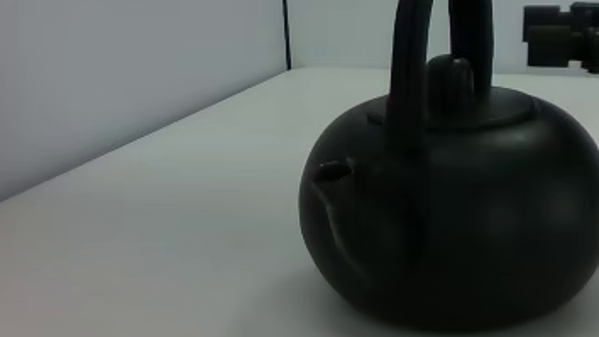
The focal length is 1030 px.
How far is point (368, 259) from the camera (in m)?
0.40
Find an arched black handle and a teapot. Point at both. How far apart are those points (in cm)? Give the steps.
Arched black handle: pixel (472, 0), depth ≈ 46.0 cm
Teapot: pixel (457, 195), depth ≈ 39.6 cm
Offset in the image plane ≈ 8.3 cm
Depth offset = 46.0 - 39.6 = 6.4 cm
Total distance = √(offset in the image plane² + depth offset²) = √(8.3² + 6.4²) = 10.5 cm
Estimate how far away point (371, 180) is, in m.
0.40
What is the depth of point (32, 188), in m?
0.68
